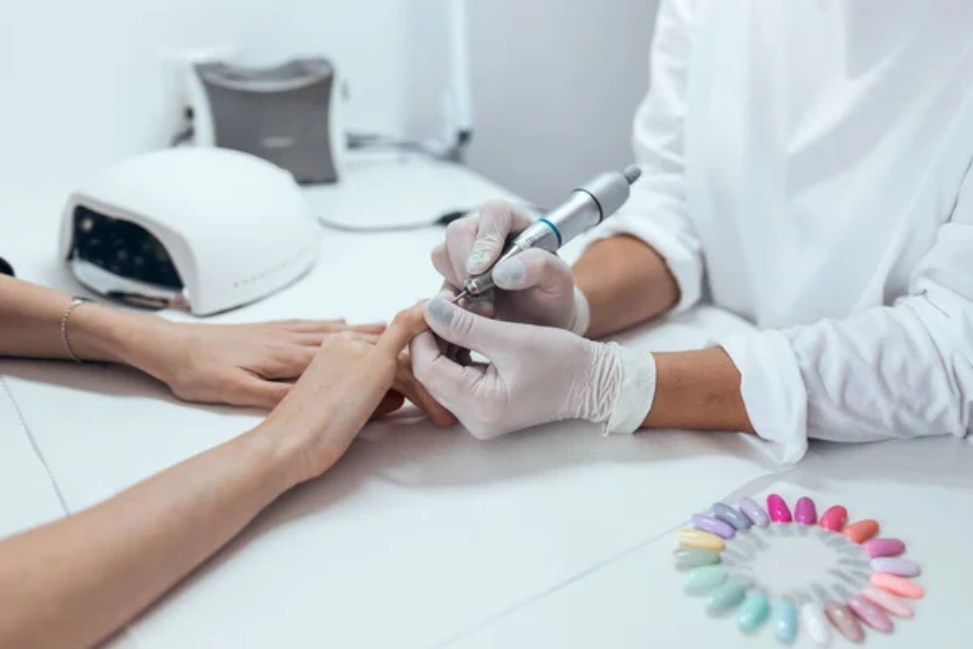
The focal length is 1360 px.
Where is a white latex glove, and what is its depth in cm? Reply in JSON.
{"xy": [531, 373], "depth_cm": 91.9}
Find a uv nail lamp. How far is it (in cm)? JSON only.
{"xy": [190, 229], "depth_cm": 109.2}
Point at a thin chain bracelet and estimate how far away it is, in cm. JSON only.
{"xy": [65, 326], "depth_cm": 100.8}
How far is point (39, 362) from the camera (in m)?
1.028
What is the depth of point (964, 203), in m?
0.943
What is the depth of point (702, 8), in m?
1.106
